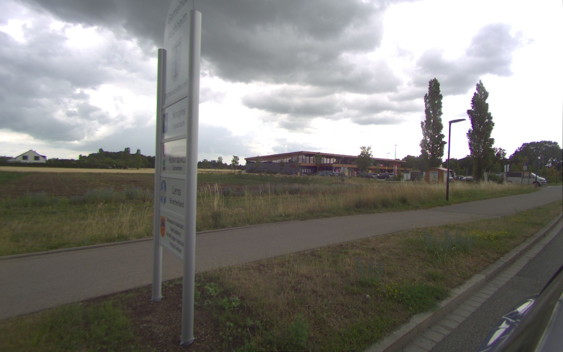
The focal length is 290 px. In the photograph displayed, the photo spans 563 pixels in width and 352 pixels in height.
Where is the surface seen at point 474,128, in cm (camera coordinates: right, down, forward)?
(3074, -665, 4555)

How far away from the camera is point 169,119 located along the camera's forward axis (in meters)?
3.00

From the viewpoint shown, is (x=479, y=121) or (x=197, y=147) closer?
(x=197, y=147)

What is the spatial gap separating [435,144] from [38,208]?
53518 millimetres

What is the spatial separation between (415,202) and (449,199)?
104 inches

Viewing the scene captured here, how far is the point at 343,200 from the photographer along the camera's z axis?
36.5ft

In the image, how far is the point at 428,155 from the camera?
5065 cm

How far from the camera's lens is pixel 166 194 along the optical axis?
58.1 feet

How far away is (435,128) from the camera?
49.3 metres

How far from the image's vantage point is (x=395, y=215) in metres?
9.91

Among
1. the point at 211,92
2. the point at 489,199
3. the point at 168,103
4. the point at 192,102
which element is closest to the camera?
the point at 192,102

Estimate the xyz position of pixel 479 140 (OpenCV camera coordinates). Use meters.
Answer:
(30.60, -4.72, 44.23)

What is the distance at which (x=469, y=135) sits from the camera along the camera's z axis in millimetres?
45324

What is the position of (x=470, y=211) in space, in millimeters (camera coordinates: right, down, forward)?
(7504, 1437, 11349)

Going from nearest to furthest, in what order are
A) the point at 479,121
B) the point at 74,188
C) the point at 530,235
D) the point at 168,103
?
the point at 168,103
the point at 530,235
the point at 74,188
the point at 479,121

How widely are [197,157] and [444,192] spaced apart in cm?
1589

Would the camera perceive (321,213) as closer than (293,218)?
No

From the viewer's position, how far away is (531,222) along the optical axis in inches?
312

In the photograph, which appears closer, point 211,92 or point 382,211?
point 211,92

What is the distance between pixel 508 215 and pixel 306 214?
261 inches

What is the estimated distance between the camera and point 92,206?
42.7 ft

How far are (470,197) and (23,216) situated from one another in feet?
67.2

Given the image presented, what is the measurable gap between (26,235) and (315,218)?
7.43m
